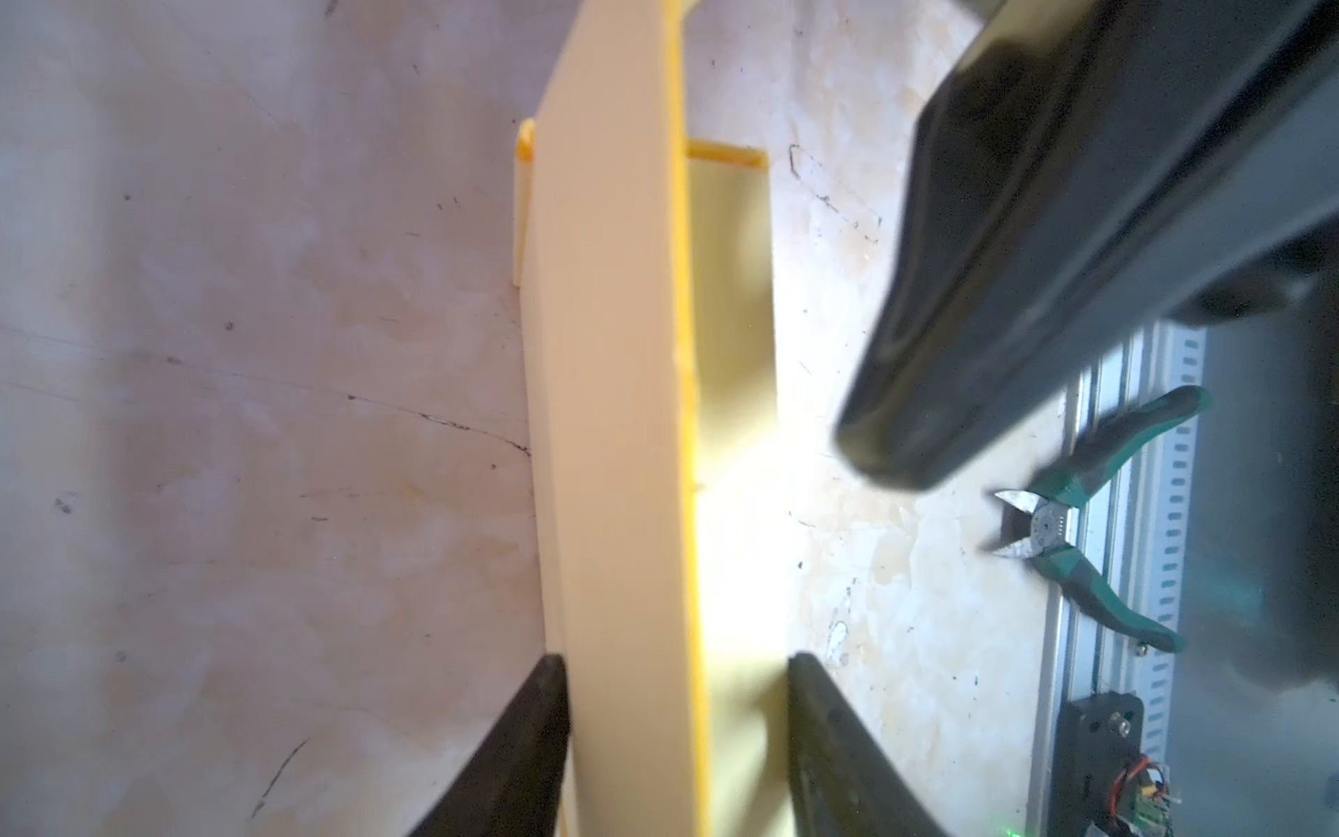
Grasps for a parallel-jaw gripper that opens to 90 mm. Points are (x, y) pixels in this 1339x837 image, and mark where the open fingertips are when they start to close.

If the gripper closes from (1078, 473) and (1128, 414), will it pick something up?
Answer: No

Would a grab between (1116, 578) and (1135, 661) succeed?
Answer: Yes

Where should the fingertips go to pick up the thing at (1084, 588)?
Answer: [[1091, 651], [1100, 555]]

